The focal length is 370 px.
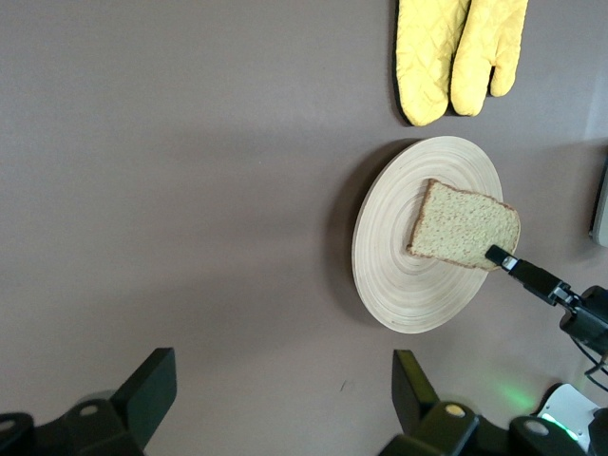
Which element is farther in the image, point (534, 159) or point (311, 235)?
point (534, 159)

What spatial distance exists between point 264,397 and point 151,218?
11.73 inches

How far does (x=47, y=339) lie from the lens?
37.2 centimetres

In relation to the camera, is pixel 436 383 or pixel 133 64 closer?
pixel 133 64

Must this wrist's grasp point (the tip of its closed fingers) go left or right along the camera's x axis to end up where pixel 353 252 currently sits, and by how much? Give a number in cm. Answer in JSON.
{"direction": "right", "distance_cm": 7.1}

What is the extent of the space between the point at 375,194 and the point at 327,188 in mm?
64

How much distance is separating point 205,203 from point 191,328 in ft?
0.50

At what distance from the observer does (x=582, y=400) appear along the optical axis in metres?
0.90

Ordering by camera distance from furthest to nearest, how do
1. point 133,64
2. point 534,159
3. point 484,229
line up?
point 534,159, point 484,229, point 133,64

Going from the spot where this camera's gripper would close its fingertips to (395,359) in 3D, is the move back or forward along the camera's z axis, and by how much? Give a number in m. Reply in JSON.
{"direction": "back", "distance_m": 0.020}

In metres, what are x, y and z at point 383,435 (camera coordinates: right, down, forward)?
(0.138, 0.368, 0.662)

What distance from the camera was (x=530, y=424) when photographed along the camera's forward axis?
98mm

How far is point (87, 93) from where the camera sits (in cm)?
34.0

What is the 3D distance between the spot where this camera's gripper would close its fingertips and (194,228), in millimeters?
286

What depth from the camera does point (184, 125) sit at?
1.269ft

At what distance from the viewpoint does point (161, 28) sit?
1.169 feet

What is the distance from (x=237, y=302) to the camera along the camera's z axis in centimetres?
46.4

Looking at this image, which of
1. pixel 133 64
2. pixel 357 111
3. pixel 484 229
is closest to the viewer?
pixel 133 64

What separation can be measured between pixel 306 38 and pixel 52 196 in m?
0.32

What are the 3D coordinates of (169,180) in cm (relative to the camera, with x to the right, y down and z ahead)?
(-14.7, -5.6, 39.2)

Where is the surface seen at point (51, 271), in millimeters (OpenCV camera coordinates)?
(-251, 39, 359)

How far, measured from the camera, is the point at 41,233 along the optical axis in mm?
348

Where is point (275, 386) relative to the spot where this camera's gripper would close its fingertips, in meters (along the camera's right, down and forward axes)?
(-0.034, 0.157, 0.358)

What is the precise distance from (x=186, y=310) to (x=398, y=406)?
34.5cm

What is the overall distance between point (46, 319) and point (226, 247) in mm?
195

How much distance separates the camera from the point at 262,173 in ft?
1.44

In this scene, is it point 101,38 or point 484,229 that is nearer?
point 101,38
